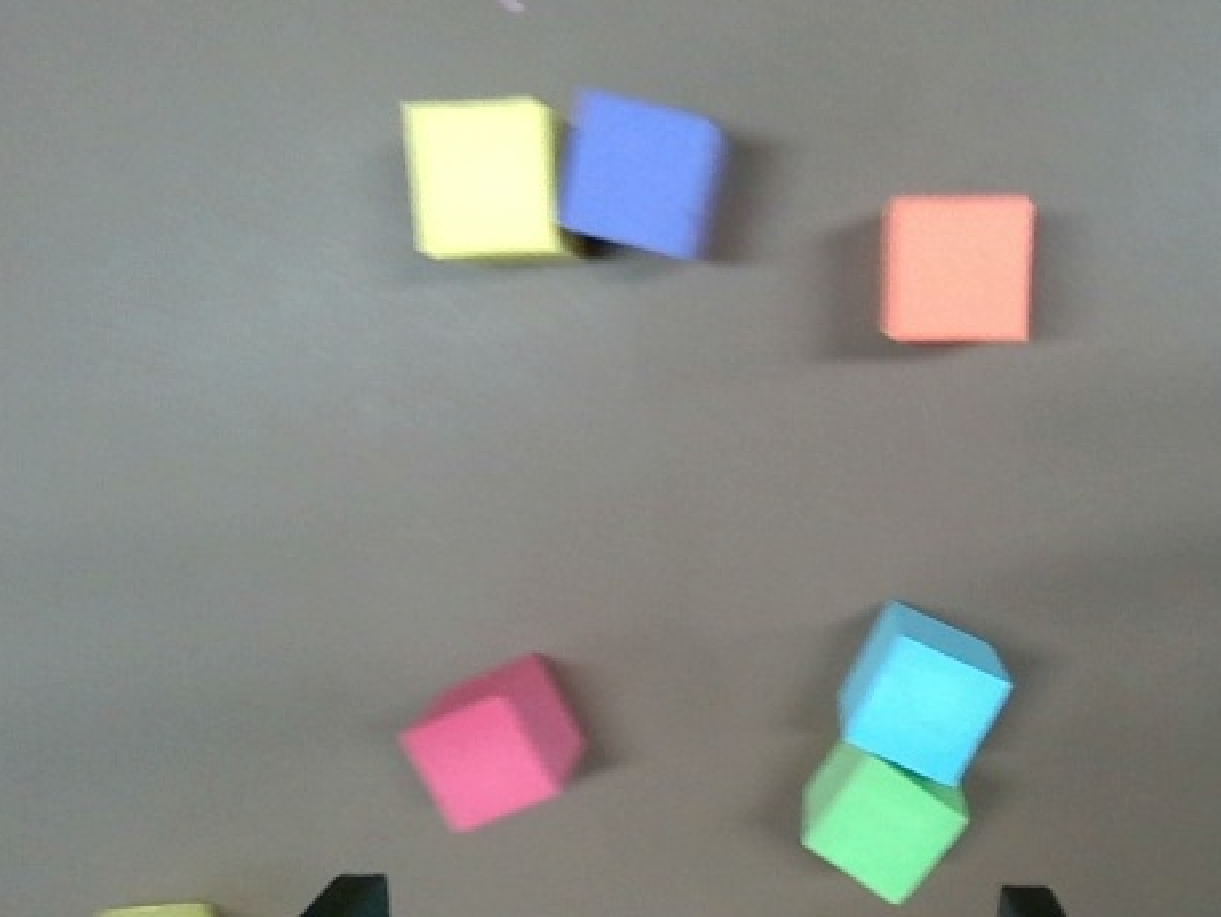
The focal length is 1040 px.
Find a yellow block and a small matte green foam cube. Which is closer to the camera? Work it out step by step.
Yellow block: at (481, 155), depth: about 44.4 cm
Small matte green foam cube: at (878, 822), depth: about 50.5 cm
Compare the depths: 44.4 < 50.5
Answer: yellow block
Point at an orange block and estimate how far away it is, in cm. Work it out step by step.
Pixel: (955, 249)
Endpoints: (883, 269), (1033, 269)
Apparent span = 1033 - 883 = 150 px
Actual span: about 6.4 cm
Distance = focal length * actual span / apparent span = 1040 * 6.4 / 150 = 44.4 cm
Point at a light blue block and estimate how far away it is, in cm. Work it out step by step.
Pixel: (926, 689)
Endpoints: (891, 760), (956, 629)
Apparent span = sqrt((956 - 891)^2 + (760 - 629)^2) = 146 px
Actual span: about 7.4 cm
Distance = focal length * actual span / apparent span = 1040 * 7.4 / 146 = 52.7 cm
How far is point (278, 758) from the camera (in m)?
0.58
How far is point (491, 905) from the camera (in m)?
0.60
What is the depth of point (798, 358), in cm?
51.8
